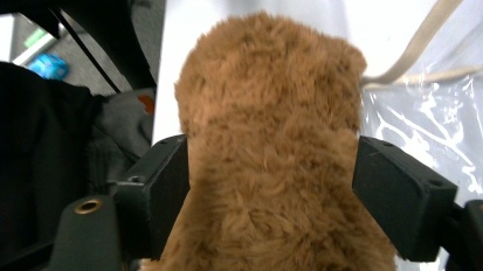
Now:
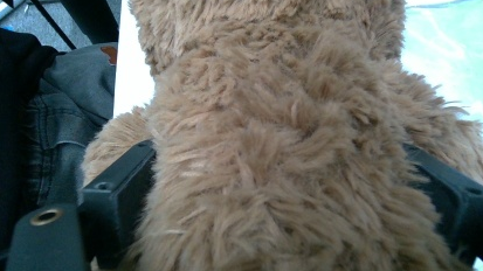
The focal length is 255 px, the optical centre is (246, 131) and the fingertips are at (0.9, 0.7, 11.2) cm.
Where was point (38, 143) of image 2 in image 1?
[91, 181]
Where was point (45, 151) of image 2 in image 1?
[95, 188]
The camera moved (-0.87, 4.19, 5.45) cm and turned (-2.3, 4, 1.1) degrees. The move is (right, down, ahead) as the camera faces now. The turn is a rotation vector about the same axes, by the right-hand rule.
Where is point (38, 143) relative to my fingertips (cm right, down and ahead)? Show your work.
Same point in image 1: (91, 181)
Lens distortion: small
Corrected for the turn = (91, 181) rotated by (2.3, -4, -1.1) degrees = (68, 176)
Disparity in y = 176 - 143 = 33 px
Pixels from centre = 176 - 131 = 45 px
Depth = (focal length * move down - pixels from centre * move ahead) / disparity = (255 * 4.19 - 45 * 5.45) / 33 = (1068.45 - 245.25) / 33 = 823.2 / 33 = 24.9 cm
Right of the camera ≈ -20.6 cm
Down from the camera ≈ 1.1 cm
Offset = (right, down, depth) - fingertips = (-20.6, 1.1, 24.9) - (0.9, 0.7, 11.2) = (-21.5, 0.4, 13.7) cm
Would closing now pinch that exact spot? no
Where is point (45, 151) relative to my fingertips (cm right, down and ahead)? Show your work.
Same point in image 1: (95, 188)
Lens distortion: small
Corrected for the turn = (95, 188) rotated by (2.3, -4, -1.1) degrees = (72, 183)
Disparity in y = 183 - 151 = 32 px
Pixels from centre = 183 - 131 = 52 px
Depth = (focal length * move down - pixels from centre * move ahead) / disparity = (255 * 4.19 - 52 * 5.45) / 32 = (1068.45 - 283.4) / 32 = 785.05 / 32 = 24.5 cm
Right of the camera ≈ -19.6 cm
Down from the camera ≈ 1.9 cm
Offset = (right, down, depth) - fingertips = (-19.6, 1.9, 24.5) - (0.9, 0.7, 11.2) = (-20.5, 1.2, 13.3) cm
Would closing now pinch that exact spot? no
